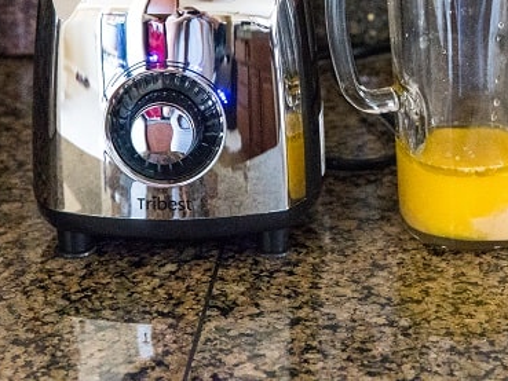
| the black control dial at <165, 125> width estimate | 5.8 centimetres |
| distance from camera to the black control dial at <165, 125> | 100.3 centimetres |
